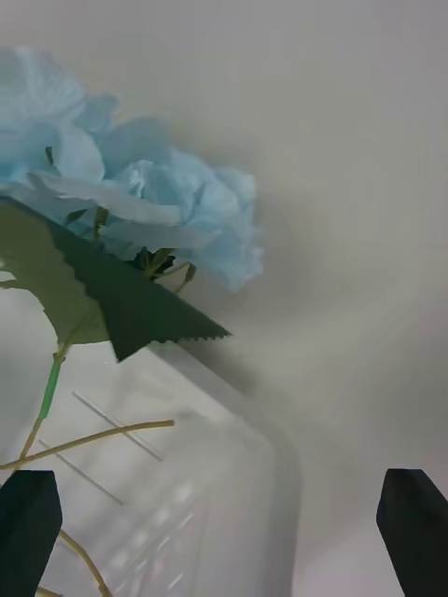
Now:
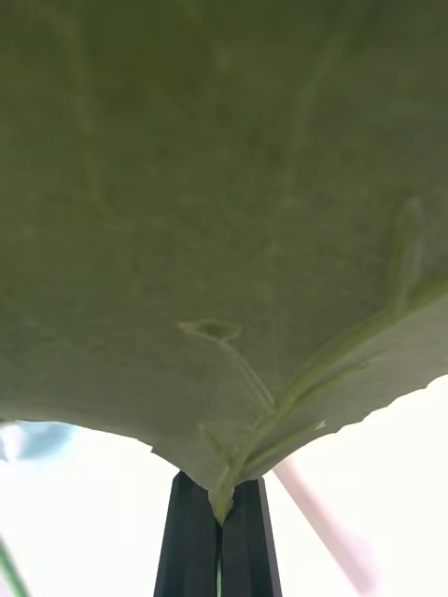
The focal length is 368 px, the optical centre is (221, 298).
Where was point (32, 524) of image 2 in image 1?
out of view
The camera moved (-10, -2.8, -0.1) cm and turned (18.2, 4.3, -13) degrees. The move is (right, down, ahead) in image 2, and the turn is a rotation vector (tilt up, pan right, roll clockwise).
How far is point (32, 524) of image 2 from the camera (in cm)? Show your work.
Same point in image 1: out of view, so can't triangulate
Depth by eye ≈ 21.2 cm
